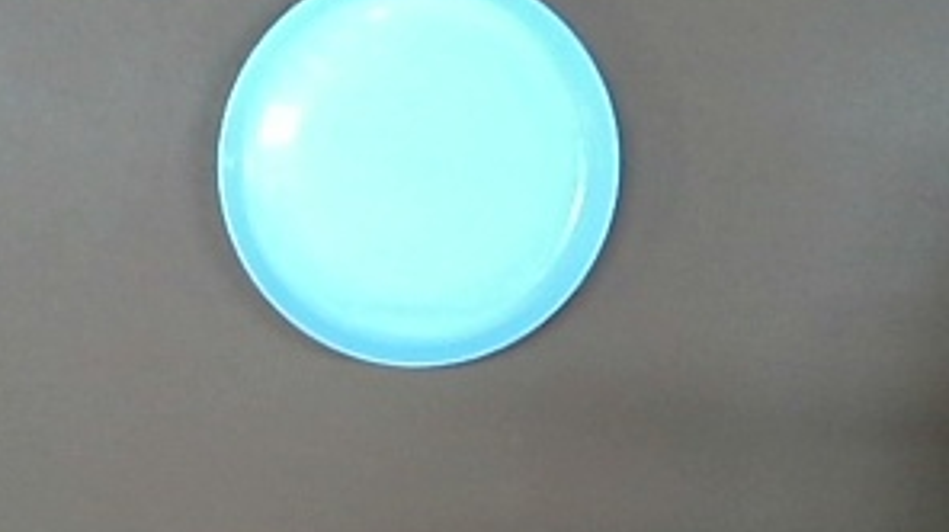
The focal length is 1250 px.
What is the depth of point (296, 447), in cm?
61.2
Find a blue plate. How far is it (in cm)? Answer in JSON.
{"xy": [421, 129], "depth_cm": 58.7}
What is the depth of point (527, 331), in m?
0.589
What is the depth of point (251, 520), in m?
0.617
